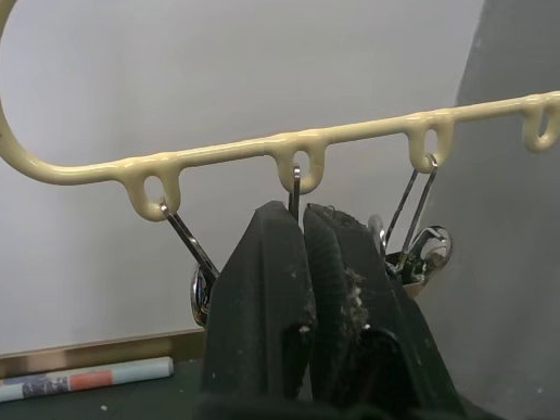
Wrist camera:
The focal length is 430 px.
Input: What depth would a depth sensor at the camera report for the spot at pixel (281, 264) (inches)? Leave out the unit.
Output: 2.8
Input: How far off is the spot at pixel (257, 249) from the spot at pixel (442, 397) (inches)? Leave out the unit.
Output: 1.4
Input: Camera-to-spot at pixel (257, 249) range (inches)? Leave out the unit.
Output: 3.0
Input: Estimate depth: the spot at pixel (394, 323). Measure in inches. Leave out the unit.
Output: 2.6
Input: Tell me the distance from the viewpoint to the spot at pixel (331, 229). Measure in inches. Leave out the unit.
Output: 3.2
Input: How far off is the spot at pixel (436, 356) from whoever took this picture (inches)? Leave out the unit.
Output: 2.6
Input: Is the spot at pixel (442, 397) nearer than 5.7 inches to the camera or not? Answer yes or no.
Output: Yes.
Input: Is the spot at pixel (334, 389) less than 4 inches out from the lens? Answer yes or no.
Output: Yes.
